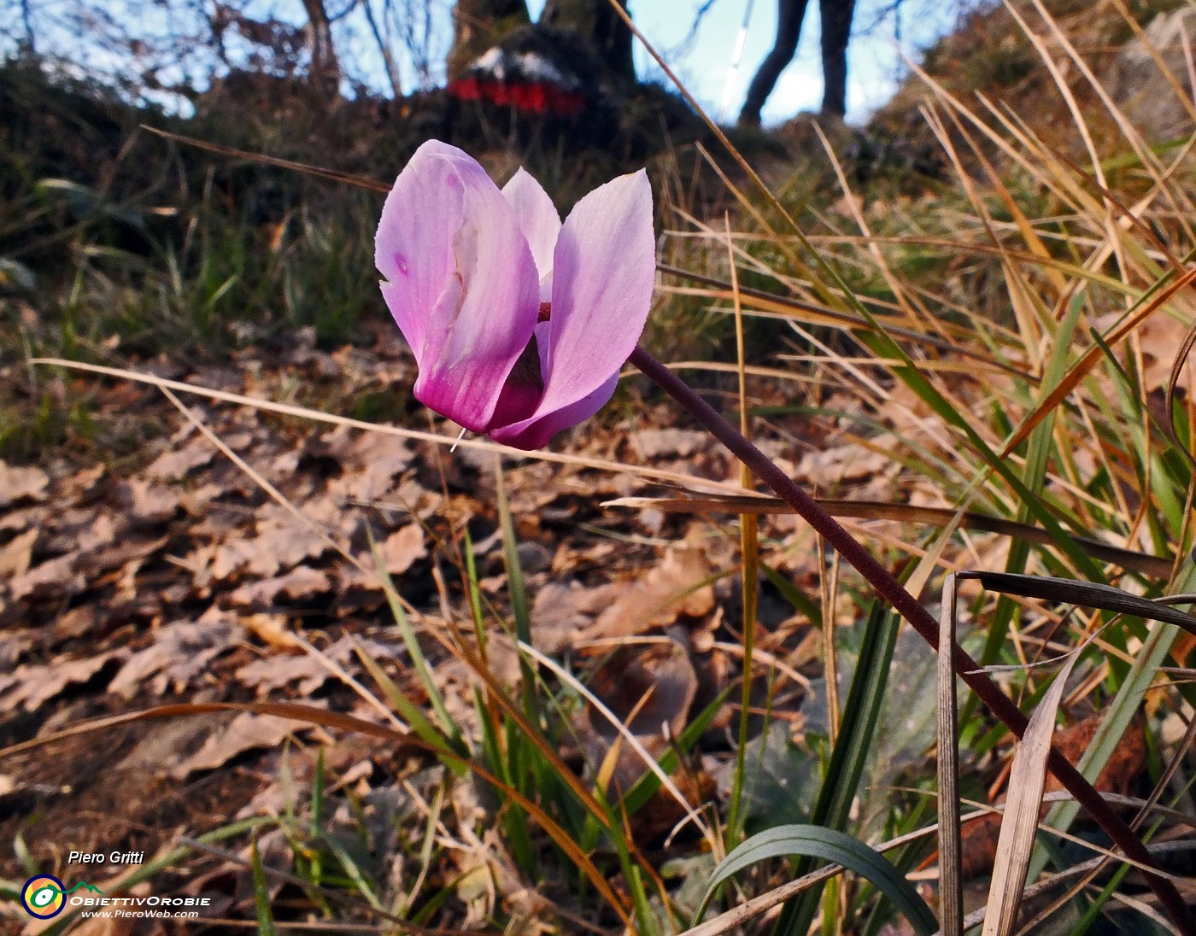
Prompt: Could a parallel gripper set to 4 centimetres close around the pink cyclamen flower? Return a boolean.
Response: true

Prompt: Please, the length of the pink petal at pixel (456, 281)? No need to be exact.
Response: 2 centimetres

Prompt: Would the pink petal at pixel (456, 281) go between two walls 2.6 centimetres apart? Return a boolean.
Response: true

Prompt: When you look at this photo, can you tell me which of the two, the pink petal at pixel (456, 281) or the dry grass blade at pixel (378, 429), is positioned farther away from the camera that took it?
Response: the dry grass blade

